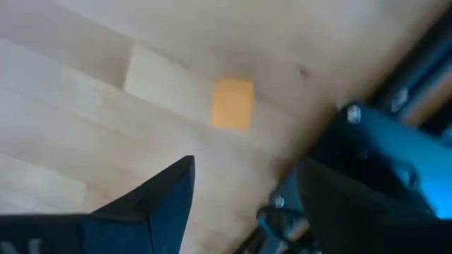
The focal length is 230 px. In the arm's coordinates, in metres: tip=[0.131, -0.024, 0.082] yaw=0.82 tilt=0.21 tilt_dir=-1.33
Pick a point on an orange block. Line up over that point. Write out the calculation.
Orange block: pixel (232, 104)
Going straight down, the gripper lands at: (250, 103)
Gap right in the picture ≈ -0.014 m
Gap up in the picture ≈ -0.002 m
Picture right, in the arm's axes = (cos(yaw), sin(yaw)) = (cos(0.82), sin(0.82)) = (0.682, 0.731)
Picture up, in the arm's axes = (-sin(yaw), cos(yaw)) = (-0.731, 0.682)
Move = gap right × picture right + gap up × picture up = -0.014 × (0.682, 0.731) + (-0.002) × (-0.731, 0.682) = (-0.008, -0.012) m
Target = tip + move = (0.131, -0.024) + (-0.008, -0.012) = (0.123, -0.036) m
Distance to move = √((-0.008)² + (-0.012)²) = 0.014 m
Lined up already (within 0.02 m)? 0.014 < 0.02, so yes
